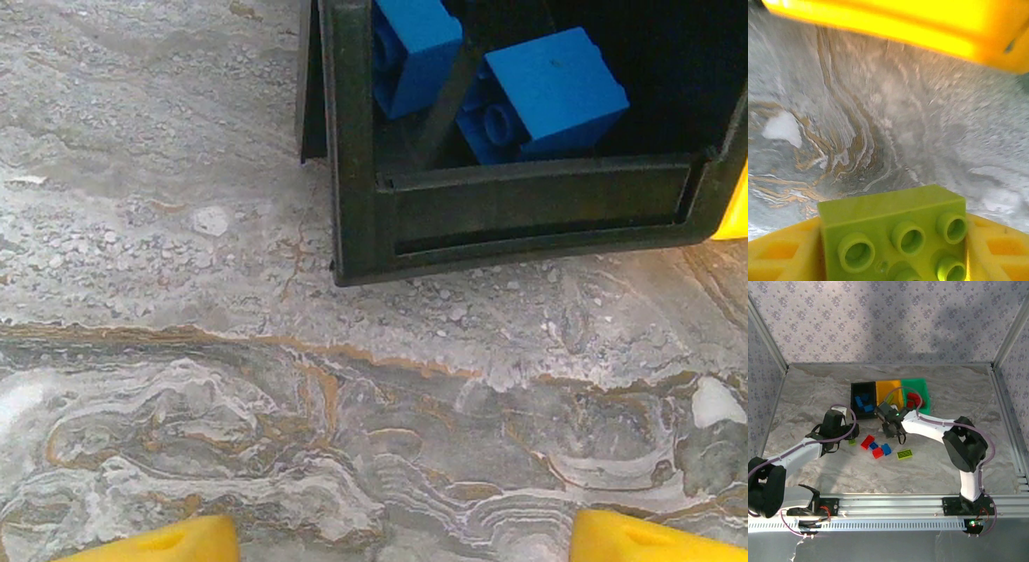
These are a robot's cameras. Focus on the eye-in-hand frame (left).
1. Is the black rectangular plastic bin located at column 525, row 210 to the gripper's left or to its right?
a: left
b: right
b
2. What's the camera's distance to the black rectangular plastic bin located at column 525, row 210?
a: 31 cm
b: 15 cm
b
